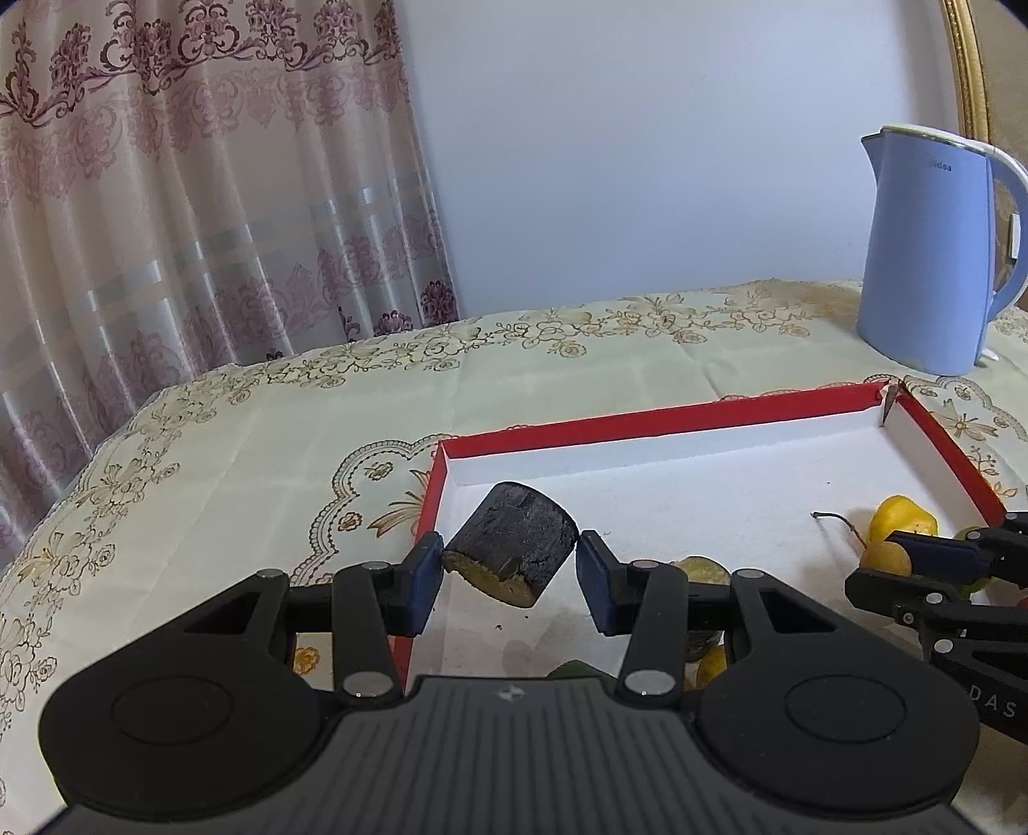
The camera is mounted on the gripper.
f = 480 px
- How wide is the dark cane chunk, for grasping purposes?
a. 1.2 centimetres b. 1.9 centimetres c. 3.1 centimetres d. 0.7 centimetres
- c.
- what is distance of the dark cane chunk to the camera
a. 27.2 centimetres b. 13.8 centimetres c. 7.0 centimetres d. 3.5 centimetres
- b.
